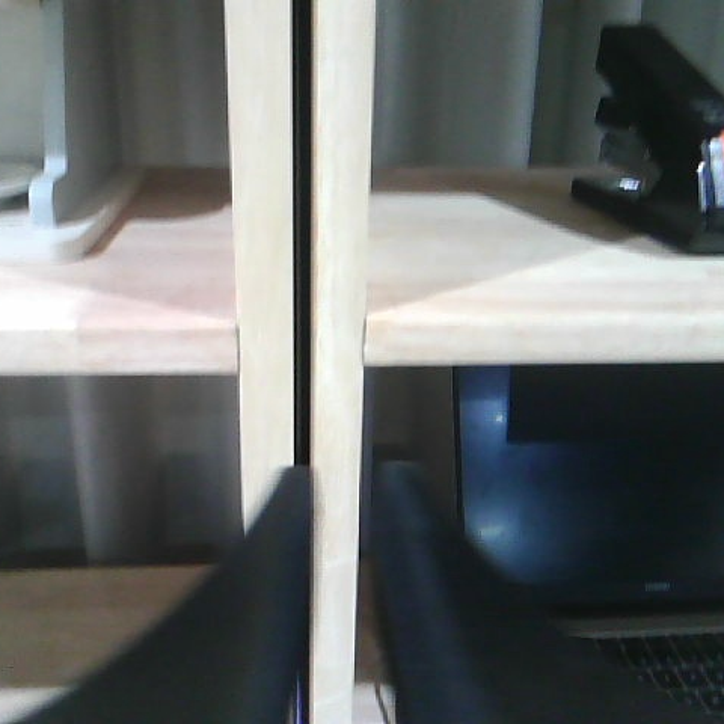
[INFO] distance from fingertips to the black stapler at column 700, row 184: 26.6cm
